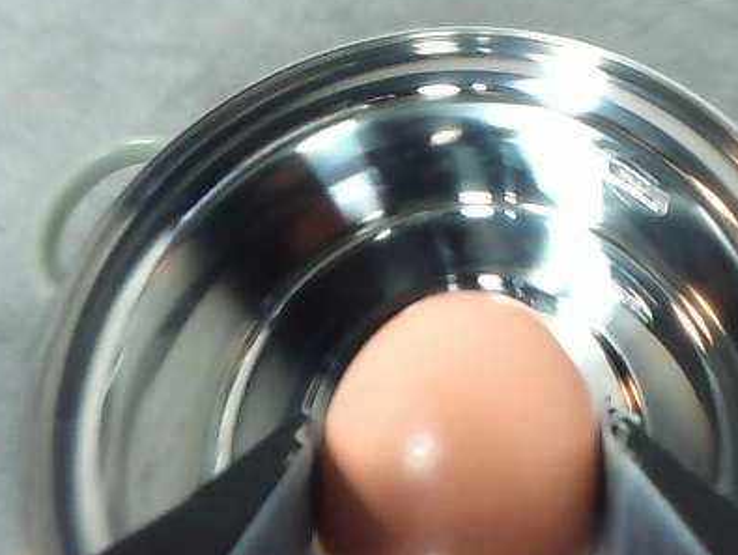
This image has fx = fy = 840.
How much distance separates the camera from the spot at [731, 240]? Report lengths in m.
0.23m

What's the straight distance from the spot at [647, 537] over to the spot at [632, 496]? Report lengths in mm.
6mm

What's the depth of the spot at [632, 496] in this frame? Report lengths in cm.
11cm

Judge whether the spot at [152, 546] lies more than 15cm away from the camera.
no

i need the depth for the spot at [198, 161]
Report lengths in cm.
26cm

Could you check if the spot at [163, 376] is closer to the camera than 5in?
no

